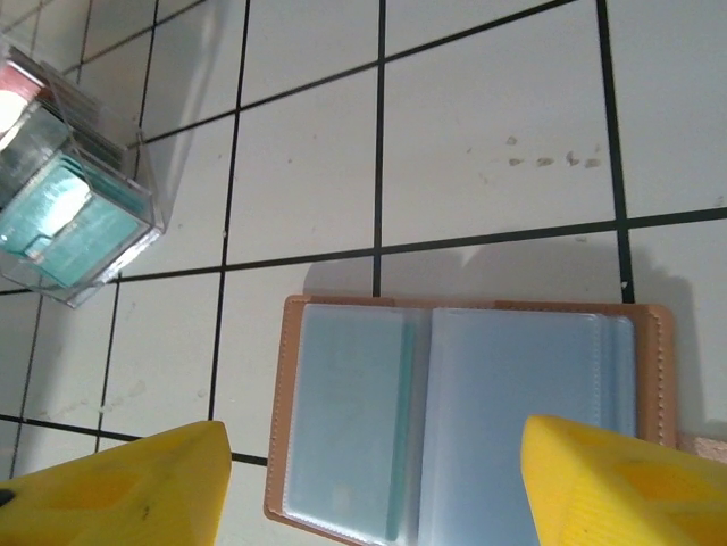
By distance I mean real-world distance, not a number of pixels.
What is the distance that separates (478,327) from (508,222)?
4.4cm

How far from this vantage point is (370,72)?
0.757ft

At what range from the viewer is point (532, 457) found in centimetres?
8.8

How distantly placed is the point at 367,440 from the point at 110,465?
0.413 feet

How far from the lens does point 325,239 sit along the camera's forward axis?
22.5cm

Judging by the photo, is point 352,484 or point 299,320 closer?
point 352,484

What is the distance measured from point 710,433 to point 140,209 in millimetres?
304

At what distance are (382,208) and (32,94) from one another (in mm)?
234

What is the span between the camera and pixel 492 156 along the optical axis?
0.624ft

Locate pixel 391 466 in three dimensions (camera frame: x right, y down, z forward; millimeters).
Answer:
(11, 75, 178)

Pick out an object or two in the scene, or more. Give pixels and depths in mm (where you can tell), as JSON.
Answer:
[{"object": "open holder", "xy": [518, 420]}, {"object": "pale card", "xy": [347, 411], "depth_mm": 192}]

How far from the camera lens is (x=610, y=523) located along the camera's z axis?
0.060 meters

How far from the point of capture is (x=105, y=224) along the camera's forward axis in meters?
0.283

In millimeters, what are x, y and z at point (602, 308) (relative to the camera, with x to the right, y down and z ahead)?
(85, 11, 159)

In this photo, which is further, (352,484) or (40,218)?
(40,218)

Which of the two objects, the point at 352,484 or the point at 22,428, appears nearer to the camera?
the point at 352,484

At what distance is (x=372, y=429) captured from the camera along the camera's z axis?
0.607 feet

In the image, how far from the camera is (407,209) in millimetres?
206
